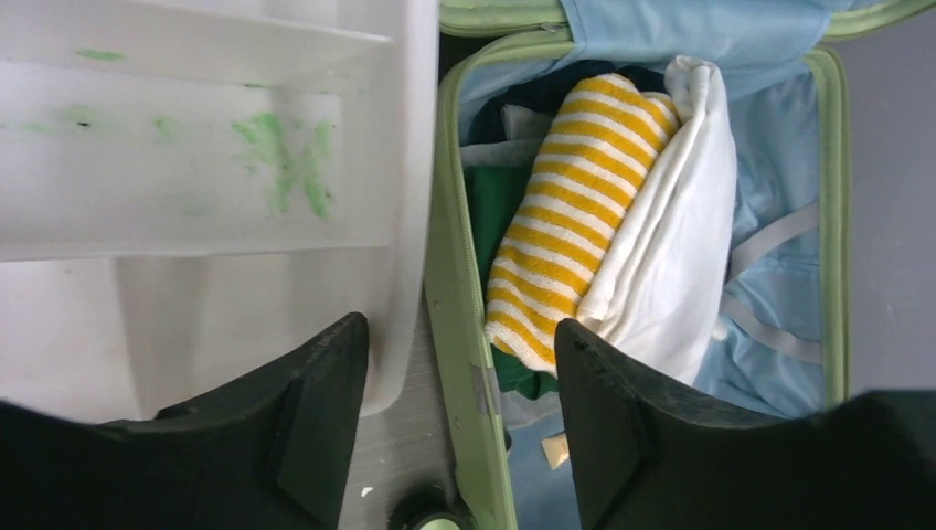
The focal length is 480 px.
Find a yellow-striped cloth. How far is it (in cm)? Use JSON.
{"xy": [615, 124], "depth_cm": 30.3}
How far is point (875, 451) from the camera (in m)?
0.037
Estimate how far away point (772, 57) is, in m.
0.394
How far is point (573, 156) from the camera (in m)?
0.301
